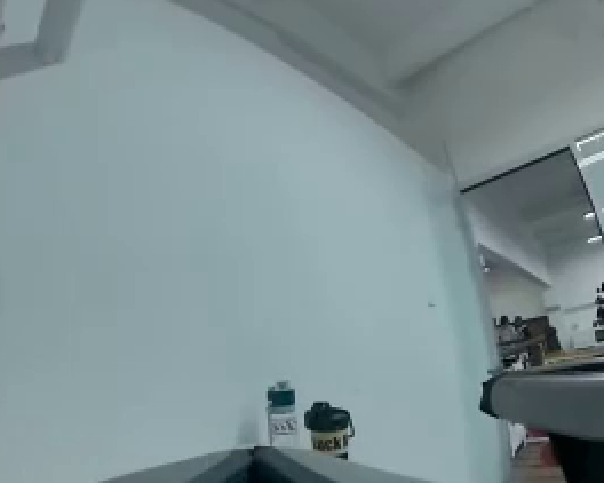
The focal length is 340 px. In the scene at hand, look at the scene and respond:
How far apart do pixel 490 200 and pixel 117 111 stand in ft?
9.38

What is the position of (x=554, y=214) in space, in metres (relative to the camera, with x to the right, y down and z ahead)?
(2.065, -0.251, 2.538)

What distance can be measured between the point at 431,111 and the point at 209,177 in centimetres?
264.4

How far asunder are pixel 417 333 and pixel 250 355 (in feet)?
3.26

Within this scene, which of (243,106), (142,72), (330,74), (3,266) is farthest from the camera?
(330,74)

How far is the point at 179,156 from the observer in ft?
3.16

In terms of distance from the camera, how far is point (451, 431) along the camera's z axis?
1570 mm

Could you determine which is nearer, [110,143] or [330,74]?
[110,143]

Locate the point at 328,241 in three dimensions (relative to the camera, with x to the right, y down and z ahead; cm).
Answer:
(10.1, -0.1, 132.4)

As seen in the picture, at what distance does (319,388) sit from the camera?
103.9 centimetres

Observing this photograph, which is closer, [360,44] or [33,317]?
[33,317]

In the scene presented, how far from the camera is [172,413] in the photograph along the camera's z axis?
0.70 m

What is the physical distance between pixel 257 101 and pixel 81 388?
116.6cm

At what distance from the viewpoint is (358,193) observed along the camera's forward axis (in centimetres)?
161.7

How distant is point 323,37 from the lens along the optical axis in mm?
2350

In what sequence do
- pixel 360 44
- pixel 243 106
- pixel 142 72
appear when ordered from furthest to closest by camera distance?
pixel 360 44 → pixel 243 106 → pixel 142 72

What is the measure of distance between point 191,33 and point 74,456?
4.644 feet

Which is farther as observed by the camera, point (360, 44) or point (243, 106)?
point (360, 44)

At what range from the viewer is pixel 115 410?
61.0 centimetres

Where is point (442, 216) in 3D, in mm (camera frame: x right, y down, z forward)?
(991, -184, 2379)

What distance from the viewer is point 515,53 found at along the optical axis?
96.88 inches

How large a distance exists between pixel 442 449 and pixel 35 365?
1.71m

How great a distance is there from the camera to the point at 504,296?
263.4cm
